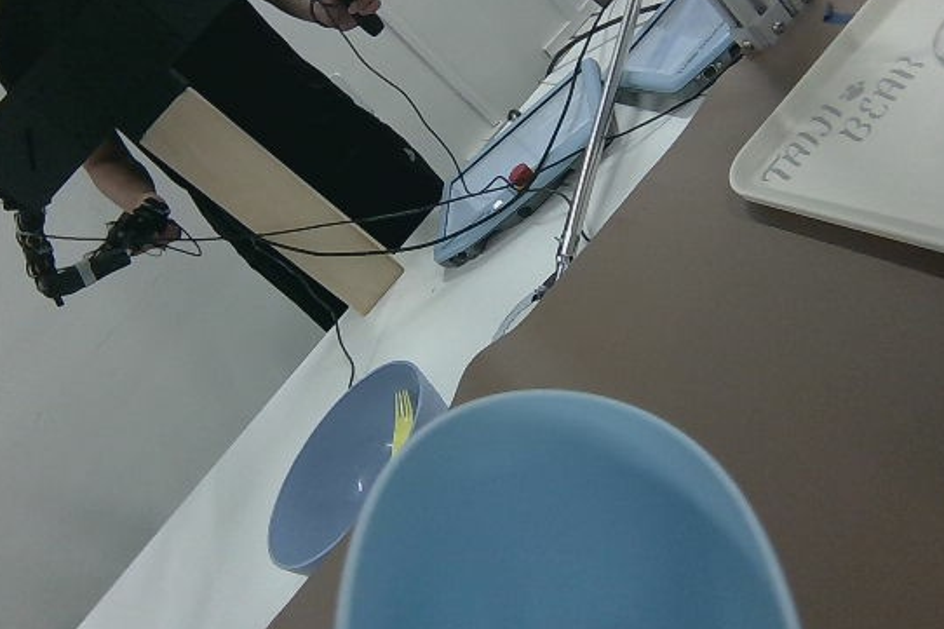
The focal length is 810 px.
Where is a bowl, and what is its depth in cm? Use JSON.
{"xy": [343, 457], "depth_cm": 76.6}
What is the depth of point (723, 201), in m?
0.52
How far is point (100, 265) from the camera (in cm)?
123.4
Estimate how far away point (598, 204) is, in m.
0.86
